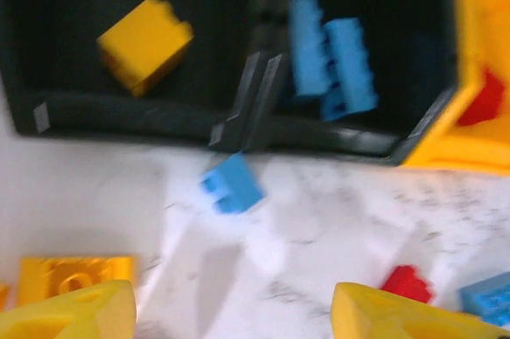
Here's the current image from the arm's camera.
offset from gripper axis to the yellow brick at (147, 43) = Left 5.0 cm, then up 5.3 cm.
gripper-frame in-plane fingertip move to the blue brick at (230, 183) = Left 0.3 cm, then down 2.1 cm.
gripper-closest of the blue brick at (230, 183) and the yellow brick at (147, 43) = The blue brick.
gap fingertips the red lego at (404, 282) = 20.4 cm.
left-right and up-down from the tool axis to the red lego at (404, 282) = Right 12.6 cm, then down 10.8 cm.
